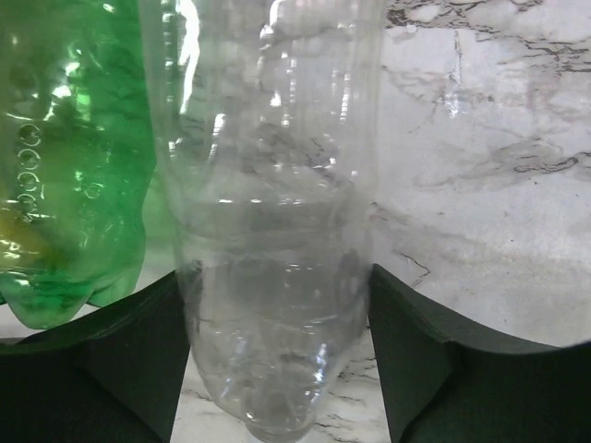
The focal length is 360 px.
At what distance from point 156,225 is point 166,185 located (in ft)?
0.065

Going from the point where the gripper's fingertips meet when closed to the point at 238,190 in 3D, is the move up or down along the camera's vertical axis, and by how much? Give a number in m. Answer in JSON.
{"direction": "up", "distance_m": 0.034}

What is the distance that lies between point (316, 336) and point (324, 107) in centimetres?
9.7

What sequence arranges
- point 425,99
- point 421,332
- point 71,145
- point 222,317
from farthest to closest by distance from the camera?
point 222,317, point 425,99, point 71,145, point 421,332

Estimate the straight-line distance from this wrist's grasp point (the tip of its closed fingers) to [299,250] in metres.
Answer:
0.012

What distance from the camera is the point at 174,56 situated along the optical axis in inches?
5.68

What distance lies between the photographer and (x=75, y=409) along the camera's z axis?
68 millimetres

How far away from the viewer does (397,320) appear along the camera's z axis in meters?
0.101

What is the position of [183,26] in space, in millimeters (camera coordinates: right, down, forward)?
(-45, -79, 141)

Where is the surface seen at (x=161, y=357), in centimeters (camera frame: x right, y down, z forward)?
(-4.1, 3.9, 10.8)

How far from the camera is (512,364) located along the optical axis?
47mm

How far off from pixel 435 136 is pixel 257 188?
7.4cm

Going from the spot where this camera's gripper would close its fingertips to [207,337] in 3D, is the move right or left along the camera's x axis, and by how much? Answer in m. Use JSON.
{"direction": "left", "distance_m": 0.037}

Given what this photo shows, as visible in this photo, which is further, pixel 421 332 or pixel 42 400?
pixel 421 332

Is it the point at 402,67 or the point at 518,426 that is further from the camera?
the point at 402,67

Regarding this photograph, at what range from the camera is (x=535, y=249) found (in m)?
0.141

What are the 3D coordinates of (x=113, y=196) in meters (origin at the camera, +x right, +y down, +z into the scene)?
(-0.064, -0.010, 0.125)

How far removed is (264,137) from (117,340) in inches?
3.72

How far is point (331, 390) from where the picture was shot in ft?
0.569

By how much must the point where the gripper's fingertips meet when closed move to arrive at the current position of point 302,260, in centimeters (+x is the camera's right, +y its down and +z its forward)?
(0.8, -0.4, 0.5)

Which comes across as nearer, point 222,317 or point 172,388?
point 172,388

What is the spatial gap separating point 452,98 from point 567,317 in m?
0.100

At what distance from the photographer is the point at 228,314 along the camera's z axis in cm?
16.6

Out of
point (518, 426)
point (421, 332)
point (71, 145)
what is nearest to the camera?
point (518, 426)

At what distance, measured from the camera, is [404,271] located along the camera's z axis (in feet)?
0.499

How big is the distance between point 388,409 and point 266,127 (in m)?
0.111

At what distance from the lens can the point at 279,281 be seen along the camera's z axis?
0.157 metres
